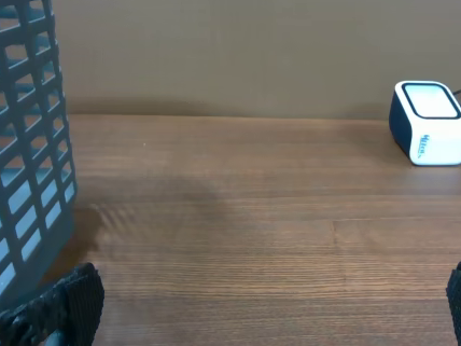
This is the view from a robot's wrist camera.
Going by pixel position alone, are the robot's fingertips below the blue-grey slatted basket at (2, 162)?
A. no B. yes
B.
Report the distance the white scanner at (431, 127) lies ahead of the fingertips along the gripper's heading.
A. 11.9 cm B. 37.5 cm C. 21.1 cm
B.
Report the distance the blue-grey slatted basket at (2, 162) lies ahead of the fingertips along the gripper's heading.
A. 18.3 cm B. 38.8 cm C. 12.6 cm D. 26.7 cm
C.
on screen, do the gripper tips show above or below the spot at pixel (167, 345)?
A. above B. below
A.
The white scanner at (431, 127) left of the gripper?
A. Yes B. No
B.
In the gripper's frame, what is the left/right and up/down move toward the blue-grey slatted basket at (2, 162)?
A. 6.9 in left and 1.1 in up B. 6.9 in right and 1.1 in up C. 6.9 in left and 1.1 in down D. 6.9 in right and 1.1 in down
C.
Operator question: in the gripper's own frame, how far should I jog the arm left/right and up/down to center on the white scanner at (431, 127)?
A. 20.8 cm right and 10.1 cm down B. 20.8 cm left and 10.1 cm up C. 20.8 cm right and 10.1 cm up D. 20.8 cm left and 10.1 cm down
A.
